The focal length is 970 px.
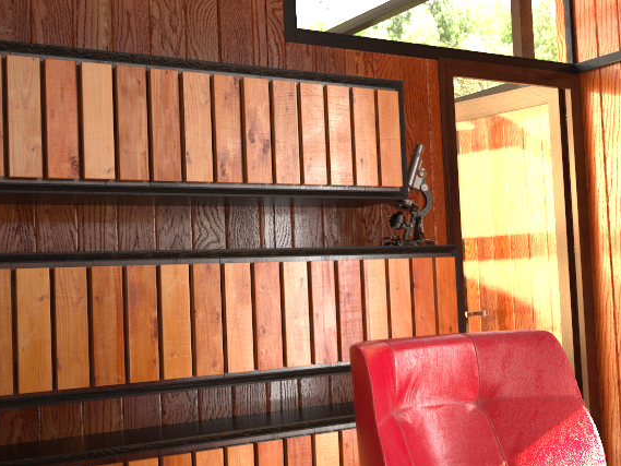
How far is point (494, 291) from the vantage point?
428 cm

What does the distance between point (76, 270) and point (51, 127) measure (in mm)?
374

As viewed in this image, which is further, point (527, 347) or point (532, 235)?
point (532, 235)

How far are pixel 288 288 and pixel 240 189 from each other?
1.06ft

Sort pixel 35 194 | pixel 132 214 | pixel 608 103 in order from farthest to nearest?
pixel 608 103, pixel 132 214, pixel 35 194

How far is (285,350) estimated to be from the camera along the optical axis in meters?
2.85

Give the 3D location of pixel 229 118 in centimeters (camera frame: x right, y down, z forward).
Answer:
(-23, -33, 281)

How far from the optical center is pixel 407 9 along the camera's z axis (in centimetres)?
359

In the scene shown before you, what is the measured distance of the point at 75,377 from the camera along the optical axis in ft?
8.33

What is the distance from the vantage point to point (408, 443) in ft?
6.85

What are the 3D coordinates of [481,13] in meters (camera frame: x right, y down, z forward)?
(0.68, -0.87, 3.77)

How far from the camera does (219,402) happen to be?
3.07 metres

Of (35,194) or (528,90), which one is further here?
(528,90)

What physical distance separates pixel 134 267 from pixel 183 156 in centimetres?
34

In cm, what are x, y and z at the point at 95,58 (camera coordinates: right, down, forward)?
(-58, -47, 266)

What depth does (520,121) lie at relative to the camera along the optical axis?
4.17 meters

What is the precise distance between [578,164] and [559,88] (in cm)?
34

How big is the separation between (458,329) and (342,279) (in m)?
0.50

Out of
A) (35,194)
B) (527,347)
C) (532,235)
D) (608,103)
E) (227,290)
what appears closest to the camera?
(527,347)

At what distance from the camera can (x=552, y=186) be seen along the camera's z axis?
404 cm

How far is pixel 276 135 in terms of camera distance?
9.45ft

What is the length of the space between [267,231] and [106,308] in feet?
2.48
